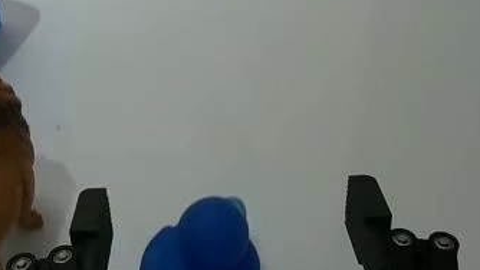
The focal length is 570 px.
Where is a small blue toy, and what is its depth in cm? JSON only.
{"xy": [200, 264], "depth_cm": 19.3}
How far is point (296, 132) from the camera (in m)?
0.28
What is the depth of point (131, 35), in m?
0.34
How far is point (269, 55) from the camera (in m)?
0.32
